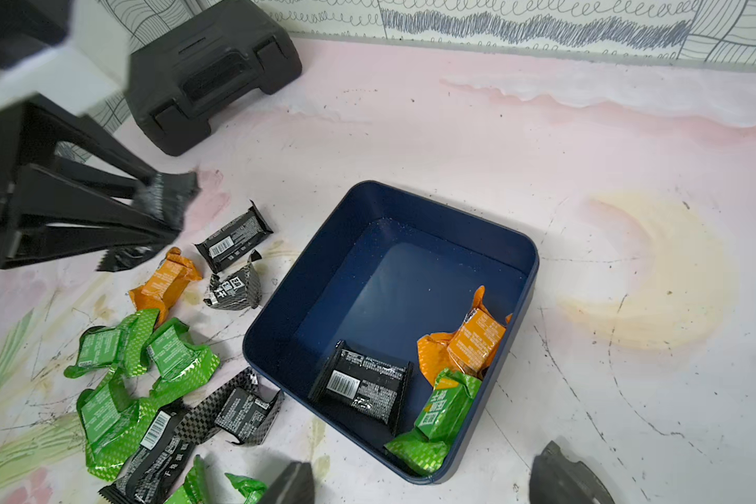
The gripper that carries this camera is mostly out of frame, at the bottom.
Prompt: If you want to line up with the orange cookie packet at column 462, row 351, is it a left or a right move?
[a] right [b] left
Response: [a] right

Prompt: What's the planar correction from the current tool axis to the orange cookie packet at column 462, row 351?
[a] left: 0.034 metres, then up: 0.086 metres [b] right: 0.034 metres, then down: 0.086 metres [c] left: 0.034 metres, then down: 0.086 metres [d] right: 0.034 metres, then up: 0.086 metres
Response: [b] right: 0.034 metres, then down: 0.086 metres

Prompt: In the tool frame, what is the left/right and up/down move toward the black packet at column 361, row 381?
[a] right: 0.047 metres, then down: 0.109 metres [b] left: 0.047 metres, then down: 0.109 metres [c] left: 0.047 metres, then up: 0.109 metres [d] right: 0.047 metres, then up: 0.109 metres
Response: [b] left: 0.047 metres, then down: 0.109 metres

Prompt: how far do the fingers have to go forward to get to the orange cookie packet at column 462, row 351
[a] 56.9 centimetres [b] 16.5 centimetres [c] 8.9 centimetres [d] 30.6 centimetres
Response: [b] 16.5 centimetres

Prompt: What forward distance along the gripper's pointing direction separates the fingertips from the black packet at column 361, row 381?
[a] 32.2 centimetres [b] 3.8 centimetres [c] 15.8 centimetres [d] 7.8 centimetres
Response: [c] 15.8 centimetres

